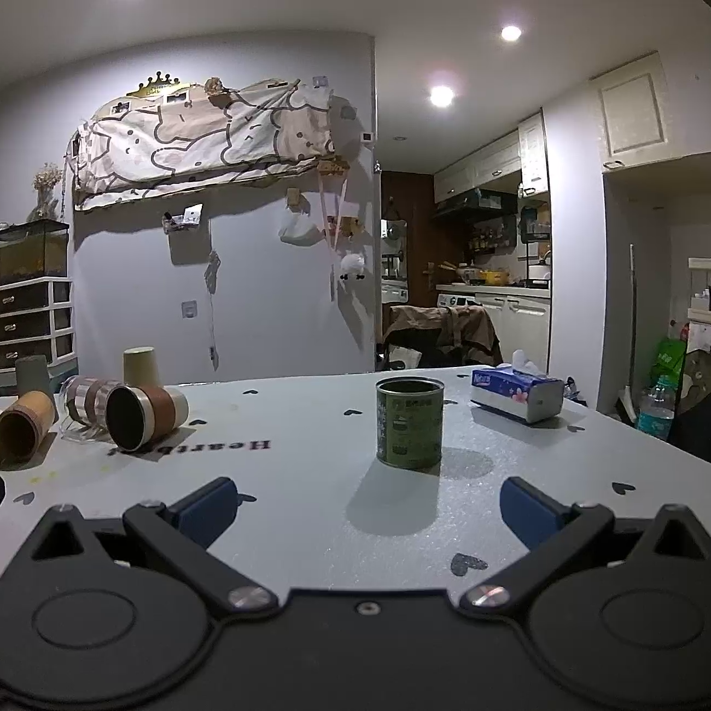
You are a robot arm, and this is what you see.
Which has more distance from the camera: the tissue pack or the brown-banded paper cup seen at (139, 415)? tissue pack
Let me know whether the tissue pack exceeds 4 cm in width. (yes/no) yes
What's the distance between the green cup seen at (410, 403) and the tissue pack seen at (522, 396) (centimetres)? 20.8
